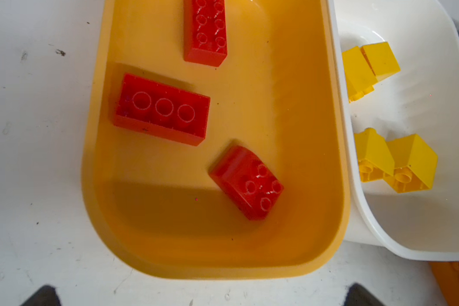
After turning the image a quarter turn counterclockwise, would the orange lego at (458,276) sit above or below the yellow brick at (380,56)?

Above

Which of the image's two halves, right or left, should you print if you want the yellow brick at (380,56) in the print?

Right

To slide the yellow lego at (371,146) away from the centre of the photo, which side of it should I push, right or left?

Left

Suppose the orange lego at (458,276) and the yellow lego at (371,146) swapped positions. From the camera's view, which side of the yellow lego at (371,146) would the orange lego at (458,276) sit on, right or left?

Left

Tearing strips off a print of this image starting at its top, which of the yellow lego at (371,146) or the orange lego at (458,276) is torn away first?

The yellow lego

